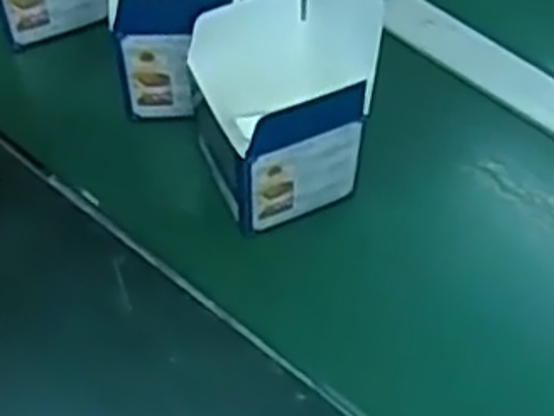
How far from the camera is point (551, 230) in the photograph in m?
0.652

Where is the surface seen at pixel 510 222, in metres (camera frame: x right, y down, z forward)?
(0.153, 0.009, 0.658)

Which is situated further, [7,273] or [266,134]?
[7,273]

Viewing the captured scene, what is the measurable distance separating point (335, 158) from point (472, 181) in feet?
0.370

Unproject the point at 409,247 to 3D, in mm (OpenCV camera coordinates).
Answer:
(87, 26, 661)

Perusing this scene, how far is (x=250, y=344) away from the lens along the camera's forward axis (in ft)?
1.997

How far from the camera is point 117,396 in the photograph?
601 mm

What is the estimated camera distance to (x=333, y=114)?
0.577 m

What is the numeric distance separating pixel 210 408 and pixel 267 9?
23.7cm

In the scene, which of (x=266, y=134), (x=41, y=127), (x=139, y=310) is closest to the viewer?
(x=266, y=134)

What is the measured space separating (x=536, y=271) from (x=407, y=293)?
3.29 inches

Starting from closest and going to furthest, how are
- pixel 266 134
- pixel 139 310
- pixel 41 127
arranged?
pixel 266 134, pixel 139 310, pixel 41 127

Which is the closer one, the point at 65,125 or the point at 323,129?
the point at 323,129

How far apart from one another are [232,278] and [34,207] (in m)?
0.133

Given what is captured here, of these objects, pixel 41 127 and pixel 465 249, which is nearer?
pixel 465 249

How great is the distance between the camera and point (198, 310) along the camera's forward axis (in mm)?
621

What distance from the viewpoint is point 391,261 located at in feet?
2.161

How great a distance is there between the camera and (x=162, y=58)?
639 millimetres

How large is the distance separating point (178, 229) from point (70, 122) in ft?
0.520

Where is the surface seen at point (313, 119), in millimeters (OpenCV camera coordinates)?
(21, -50, 573)

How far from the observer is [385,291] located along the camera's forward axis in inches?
25.71

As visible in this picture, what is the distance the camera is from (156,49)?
2.076ft
